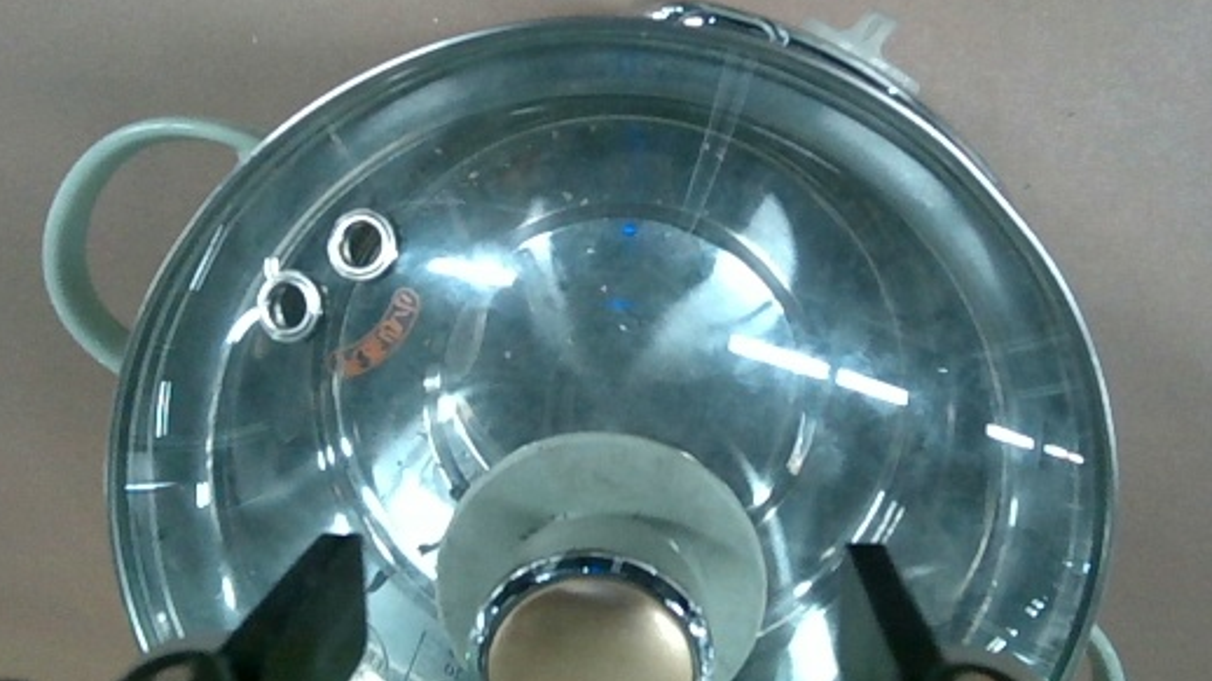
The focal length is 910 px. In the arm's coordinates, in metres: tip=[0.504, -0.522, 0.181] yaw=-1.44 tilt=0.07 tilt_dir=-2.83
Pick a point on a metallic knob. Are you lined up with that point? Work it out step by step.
Metallic knob: pixel (597, 663)
Spot straight below the gripper: (603, 598)
Error right in the image ≈ 0.000 m
Error up in the image ≈ -0.008 m
Image right, in the arm's axes = (cos(yaw), sin(yaw)) = (cos(-1.44), sin(-1.44)) = (0.130, -0.991)
Image up, in the arm's axes = (-sin(yaw), cos(yaw)) = (0.991, 0.130)
Move = error right × image right + error up × image up = 0.000 × (0.130, -0.991) + (-0.008) × (0.991, 0.130) = (-0.008, -0.001) m
Target = tip + move = (0.504, -0.522) + (-0.008, -0.001) = (0.496, -0.523) m
Distance to move = √((-0.008)² + (-0.001)²) = 0.008 m
Lined up (within 0.02 m)? 0.008 < 0.02, so yes
